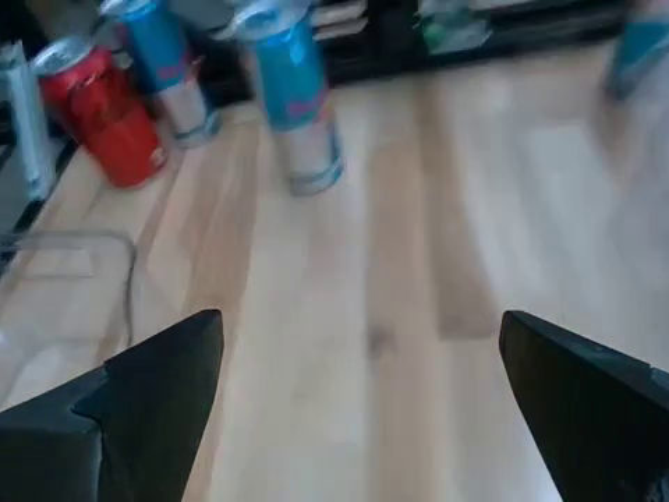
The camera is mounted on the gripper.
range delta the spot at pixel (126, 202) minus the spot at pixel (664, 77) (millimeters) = 60
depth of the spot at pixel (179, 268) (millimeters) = 352
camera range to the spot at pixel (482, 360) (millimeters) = 262
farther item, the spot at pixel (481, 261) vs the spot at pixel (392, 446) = spot at pixel (481, 261)
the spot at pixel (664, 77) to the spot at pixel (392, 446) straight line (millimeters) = 345
